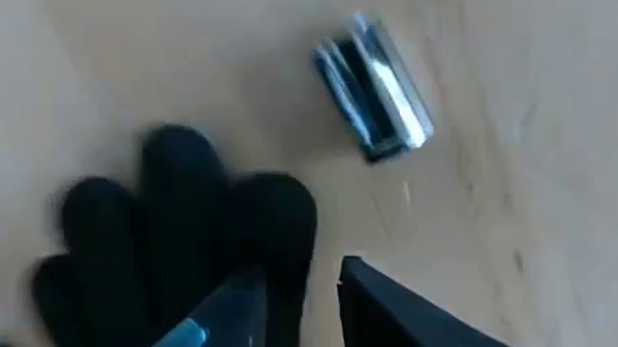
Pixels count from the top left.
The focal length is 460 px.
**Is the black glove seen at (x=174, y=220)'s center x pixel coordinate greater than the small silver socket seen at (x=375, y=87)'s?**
no

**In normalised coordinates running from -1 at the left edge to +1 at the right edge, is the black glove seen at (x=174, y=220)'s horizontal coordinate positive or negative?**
negative

